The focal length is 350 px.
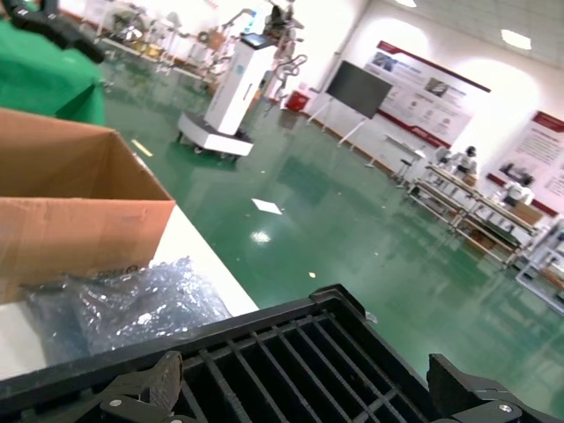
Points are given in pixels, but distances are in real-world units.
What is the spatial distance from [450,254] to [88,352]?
546.1cm

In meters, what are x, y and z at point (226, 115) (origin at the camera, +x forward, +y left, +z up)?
(3.193, 0.527, 0.913)

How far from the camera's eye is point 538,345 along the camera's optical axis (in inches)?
148.92

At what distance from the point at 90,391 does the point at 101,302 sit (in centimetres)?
21.9

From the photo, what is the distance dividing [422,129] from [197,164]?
5.55m

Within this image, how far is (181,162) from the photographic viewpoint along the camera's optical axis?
2.97 metres

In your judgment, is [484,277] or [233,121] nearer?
[233,121]

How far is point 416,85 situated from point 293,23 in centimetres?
497.8

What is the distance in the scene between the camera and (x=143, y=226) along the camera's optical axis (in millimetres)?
510

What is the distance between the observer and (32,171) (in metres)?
0.58

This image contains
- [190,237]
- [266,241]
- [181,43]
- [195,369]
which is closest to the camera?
[195,369]

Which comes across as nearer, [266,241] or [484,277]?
[266,241]

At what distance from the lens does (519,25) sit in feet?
17.80

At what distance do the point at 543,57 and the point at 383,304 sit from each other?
19.224ft

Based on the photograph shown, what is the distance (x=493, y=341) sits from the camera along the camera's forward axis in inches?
126.14

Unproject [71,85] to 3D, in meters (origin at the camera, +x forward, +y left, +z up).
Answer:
(1.293, 0.803, 0.487)

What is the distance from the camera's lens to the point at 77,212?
0.42 metres

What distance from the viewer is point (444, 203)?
20.712 feet

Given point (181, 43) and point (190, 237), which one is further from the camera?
point (181, 43)

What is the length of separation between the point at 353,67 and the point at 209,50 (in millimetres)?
3418

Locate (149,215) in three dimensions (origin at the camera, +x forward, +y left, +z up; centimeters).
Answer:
(50.4, 19.7, -0.3)

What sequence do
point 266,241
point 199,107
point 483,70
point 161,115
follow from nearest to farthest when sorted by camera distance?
1. point 266,241
2. point 161,115
3. point 199,107
4. point 483,70

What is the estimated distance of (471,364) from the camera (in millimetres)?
2594
